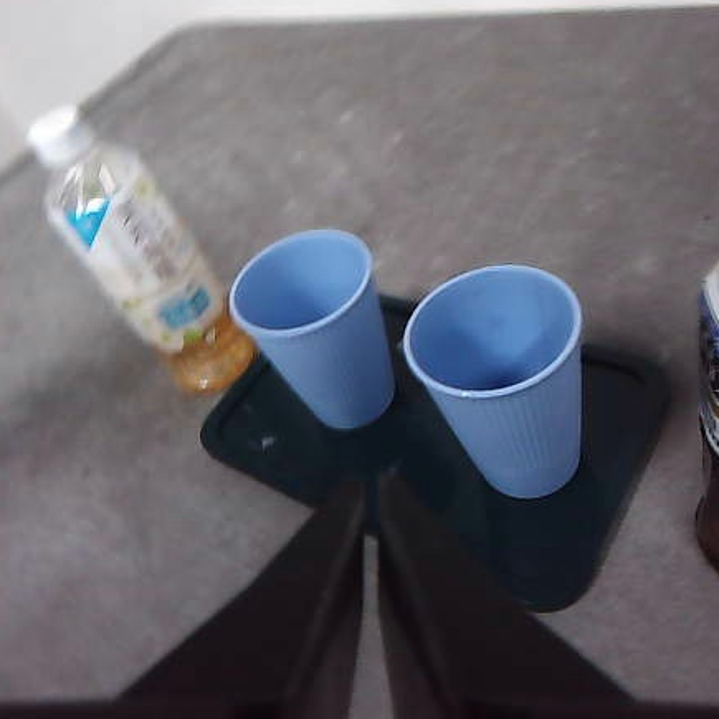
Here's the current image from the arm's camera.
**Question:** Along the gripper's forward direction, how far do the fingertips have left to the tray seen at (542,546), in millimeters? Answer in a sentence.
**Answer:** Depth-wise, along the approach, the tray seen at (542,546) lies in front of the fingers by 204 millimeters.

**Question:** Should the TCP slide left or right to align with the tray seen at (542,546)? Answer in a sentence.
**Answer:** From the hand's current position, the tray seen at (542,546) is to the right.

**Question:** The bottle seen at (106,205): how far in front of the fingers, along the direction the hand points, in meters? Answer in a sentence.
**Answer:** In the gripper's forward direction, the gap from the tips to the bottle seen at (106,205) measures 0.308 meters.

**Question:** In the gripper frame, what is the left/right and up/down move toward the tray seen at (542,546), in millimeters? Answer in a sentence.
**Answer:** The in-plane displacement from the gripper axis to the tray seen at (542,546) amounts to 88 millimeters to the right and 169 millimeters down.

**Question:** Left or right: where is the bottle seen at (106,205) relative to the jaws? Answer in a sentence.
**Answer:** Horizontally, the bottle seen at (106,205) is offset from the gripper to the left.

